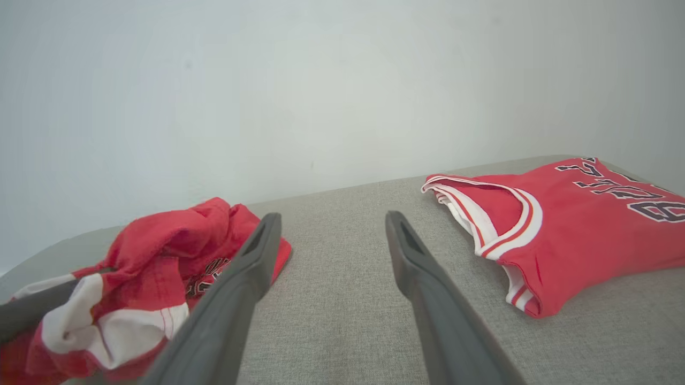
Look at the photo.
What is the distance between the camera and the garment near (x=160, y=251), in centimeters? 20.6 cm
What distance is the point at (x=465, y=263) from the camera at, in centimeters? 23.3 cm
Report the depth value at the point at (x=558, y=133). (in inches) 20.5 in
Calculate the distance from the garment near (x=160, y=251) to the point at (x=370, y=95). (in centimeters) 44.6 cm
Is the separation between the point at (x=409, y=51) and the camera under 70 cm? yes
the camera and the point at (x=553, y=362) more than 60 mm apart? yes
